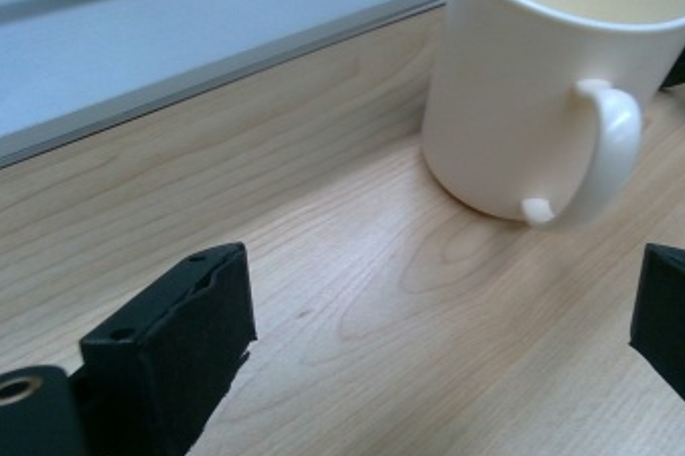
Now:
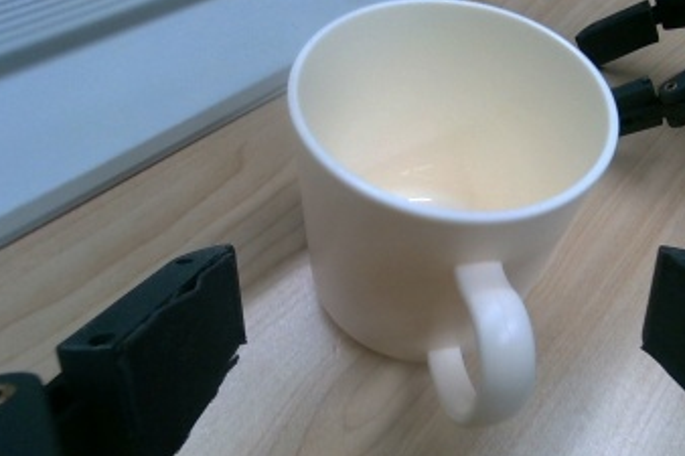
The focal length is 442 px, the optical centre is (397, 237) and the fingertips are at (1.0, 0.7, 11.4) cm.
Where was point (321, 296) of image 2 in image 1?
[429, 162]
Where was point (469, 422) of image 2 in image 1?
[558, 222]
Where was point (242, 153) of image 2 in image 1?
[359, 61]
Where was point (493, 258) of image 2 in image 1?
[605, 78]
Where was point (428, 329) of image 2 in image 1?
[529, 171]
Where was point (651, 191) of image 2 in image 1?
out of view
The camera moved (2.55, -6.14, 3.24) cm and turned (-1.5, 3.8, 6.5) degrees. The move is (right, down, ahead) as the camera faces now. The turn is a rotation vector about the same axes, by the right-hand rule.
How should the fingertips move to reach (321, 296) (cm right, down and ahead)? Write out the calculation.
Match in image 1: (429, 162)
Lens distortion: small
Corrected for the turn = (429, 162) rotated by (1.5, -3.8, -6.5) degrees = (390, 149)
Shift in y = 149 - 296 = -147 px
Pixels from centre = 149 - 237 = -88 px
Depth = (focal length · move down - pixels from centre · move ahead) / shift = (442 · (-6.14) - (-88) · 3.24) / (-147) = (-2713.88 - (-285.12)) / (-147) = -2428.76 / (-147) = 16.5 cm
Right of the camera = (x - centre x) · depth / focal length = (321 - 397) · 16.5 / 442 = -2.8 cm
Down from the camera = (y - centre y) · depth / focal length = (296 - 237) · 16.5 / 442 = 2.2 cm
Offset = (right, down, depth) - fingertips = (-2.8, 2.2, 16.5) - (1.0, 0.7, 11.4) = (-3.8, 1.5, 5.1) cm
If I closed now, would that point be between the fingertips? no
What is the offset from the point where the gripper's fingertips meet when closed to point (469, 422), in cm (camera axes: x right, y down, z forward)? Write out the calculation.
Match in image 1: (558, 222)
Lens distortion: small
Corrected for the turn = (558, 222) rotated by (1.5, -3.8, -6.5) degrees = (523, 195)
Shift in y = 195 - 422 = -227 px
Pixels from centre = 195 - 237 = -42 px
Depth = (focal length · move down - pixels from centre · move ahead) / shift = (442 · (-6.14) - (-42) · 3.24) / (-227) = (-2713.88 - (-136.08)) / (-227) = -2577.8 / (-227) = 11.4 cm
Right of the camera = (x - centre x) · depth / focal length = (469 - 397) · 11.4 / 442 = 1.9 cm
Down from the camera = (y - centre y) · depth / focal length = (422 - 237) · 11.4 / 442 = 4.8 cm
Offset = (right, down, depth) - fingertips = (1.9, 4.8, 11.4) - (1.0, 0.7, 11.4) = (0.9, 4.1, 0.0) cm
If I closed now, would that point be between the fingertips? no
